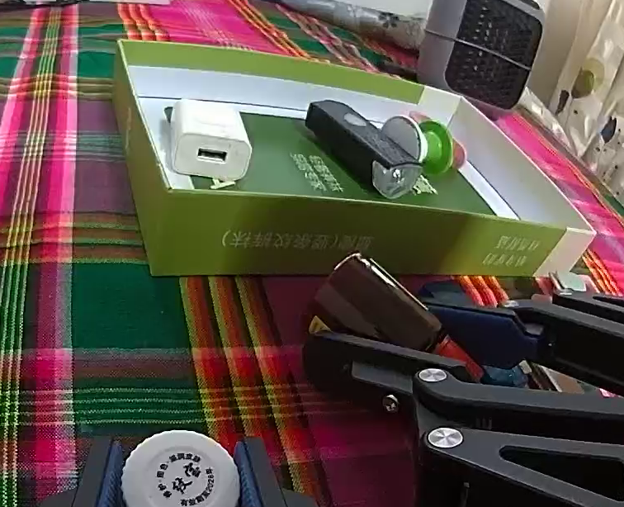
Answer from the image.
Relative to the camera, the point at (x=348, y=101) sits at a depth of 0.32 m.
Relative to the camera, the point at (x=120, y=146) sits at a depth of 0.22 m.
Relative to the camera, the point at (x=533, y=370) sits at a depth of 0.20 m.
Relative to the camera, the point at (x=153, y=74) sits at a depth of 0.26 m.
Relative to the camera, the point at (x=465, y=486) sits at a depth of 0.08 m.
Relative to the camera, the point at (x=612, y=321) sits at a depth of 0.14 m.
